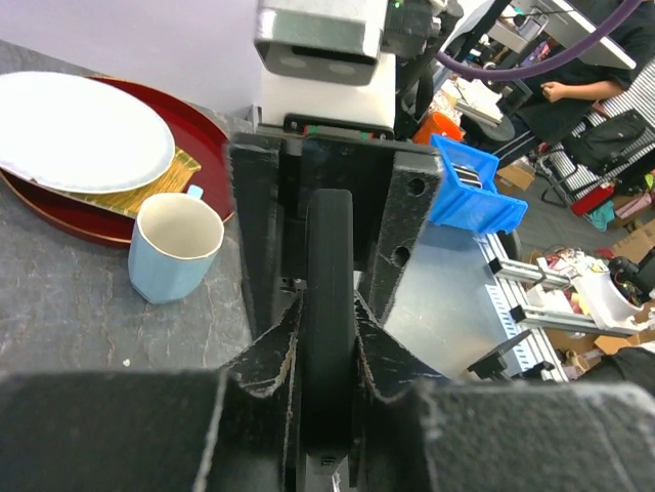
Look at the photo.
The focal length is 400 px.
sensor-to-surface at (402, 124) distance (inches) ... 11.7
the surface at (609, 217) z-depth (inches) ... 158.7
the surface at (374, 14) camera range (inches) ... 5.1
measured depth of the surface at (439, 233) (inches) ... 32.6
